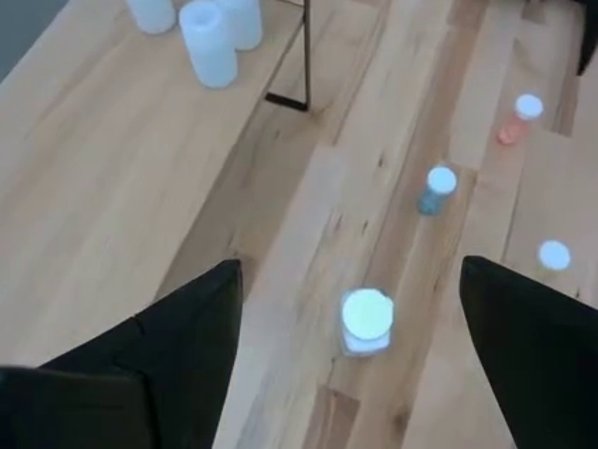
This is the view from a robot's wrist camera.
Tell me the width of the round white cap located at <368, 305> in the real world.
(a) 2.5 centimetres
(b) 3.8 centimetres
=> (b)
